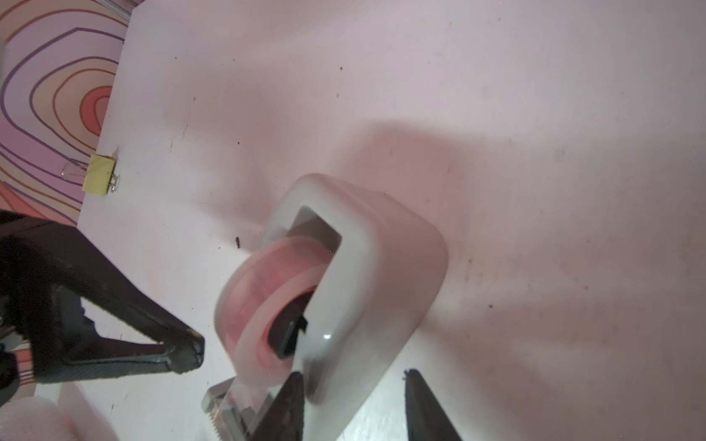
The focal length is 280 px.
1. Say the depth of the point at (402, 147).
142 mm
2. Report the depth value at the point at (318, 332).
93 mm
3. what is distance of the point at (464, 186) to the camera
120 mm
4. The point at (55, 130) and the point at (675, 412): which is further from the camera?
the point at (55, 130)
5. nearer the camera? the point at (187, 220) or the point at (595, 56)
the point at (595, 56)
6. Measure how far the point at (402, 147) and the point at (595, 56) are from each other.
78 mm
